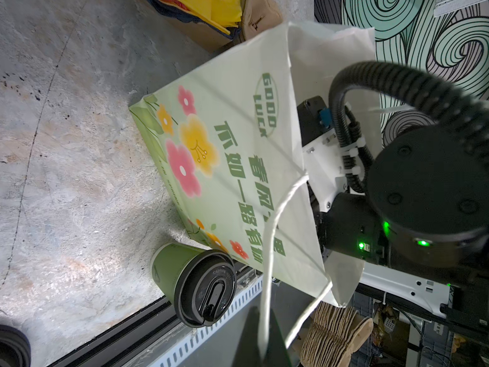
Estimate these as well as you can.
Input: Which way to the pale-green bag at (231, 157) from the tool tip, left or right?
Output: left
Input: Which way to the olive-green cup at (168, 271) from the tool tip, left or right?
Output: left
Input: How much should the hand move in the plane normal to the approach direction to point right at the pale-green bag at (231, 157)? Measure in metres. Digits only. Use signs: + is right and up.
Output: -0.021, 0.035
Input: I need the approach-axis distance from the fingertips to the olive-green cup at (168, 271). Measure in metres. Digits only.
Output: 0.137
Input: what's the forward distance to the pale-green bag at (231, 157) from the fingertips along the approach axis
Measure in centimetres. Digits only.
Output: 10.1
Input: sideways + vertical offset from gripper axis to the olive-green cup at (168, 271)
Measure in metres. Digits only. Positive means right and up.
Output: -0.113, -0.116
